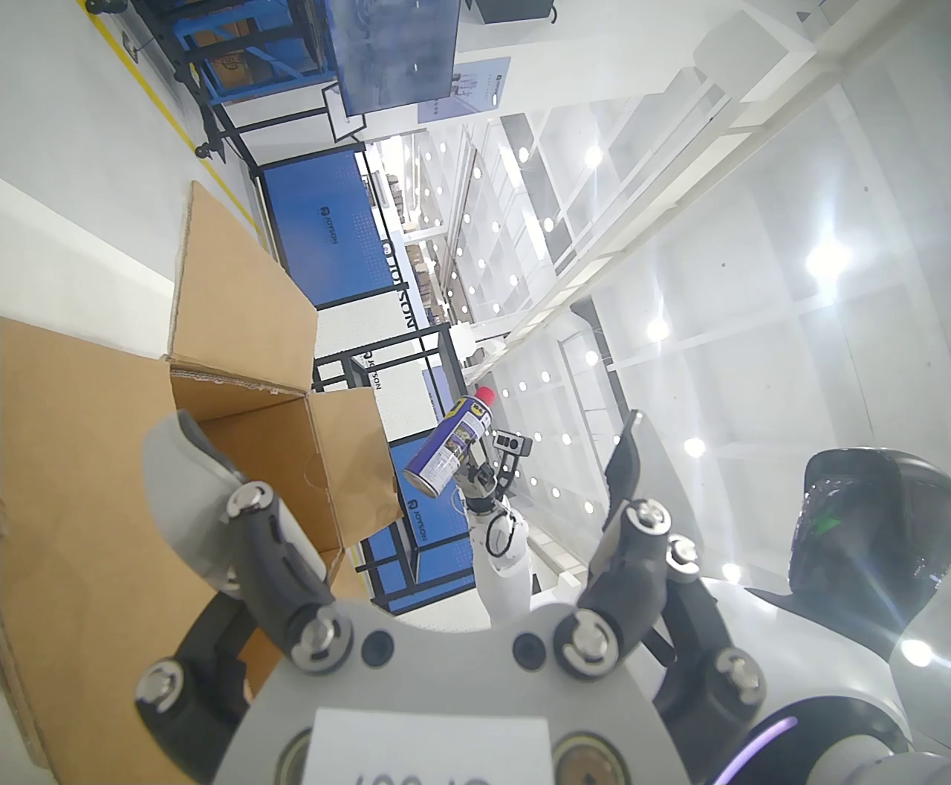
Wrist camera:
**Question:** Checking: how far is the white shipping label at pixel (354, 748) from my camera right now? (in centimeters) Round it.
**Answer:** 5 cm

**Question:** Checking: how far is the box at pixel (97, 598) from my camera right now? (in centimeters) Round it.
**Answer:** 12 cm

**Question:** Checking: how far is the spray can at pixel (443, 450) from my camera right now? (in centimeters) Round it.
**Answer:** 52 cm

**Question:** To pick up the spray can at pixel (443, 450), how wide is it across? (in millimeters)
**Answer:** 60 mm

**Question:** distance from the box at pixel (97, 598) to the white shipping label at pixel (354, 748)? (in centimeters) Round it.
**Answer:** 14 cm

